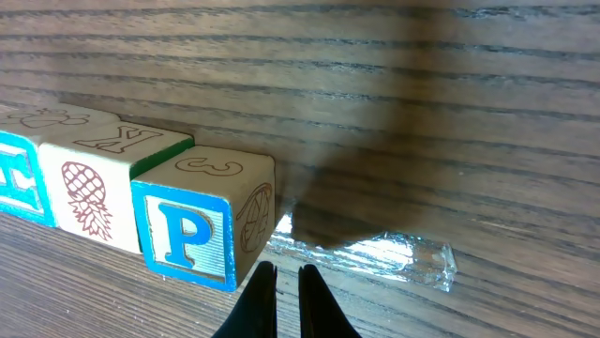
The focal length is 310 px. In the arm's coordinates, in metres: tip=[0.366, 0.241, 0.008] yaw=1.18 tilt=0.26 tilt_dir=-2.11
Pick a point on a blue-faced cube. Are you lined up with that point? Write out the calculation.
Blue-faced cube: pixel (14, 176)
Spot straight below the gripper: (308, 249)
Error right in the image ≈ -0.085 m
Error up in the image ≈ 0.030 m
Image right, in the arm's axes = (cos(yaw), sin(yaw)) = (cos(1.18), sin(1.18)) = (0.381, 0.925)
Image up, in the arm's axes = (-sin(yaw), cos(yaw)) = (-0.925, 0.381)
Move = error right · image right + error up · image up = -0.085 · (0.381, 0.925) + 0.030 · (-0.925, 0.381) = (-0.060, -0.067) m
Target = tip + move = (0.366, 0.241) + (-0.060, -0.067) = (0.306, 0.174) m
Distance to move = √((-0.060)² + (-0.067)²) = 0.090 m
Lined up (within 0.02 m)? 0.090 ≥ 0.02, so no
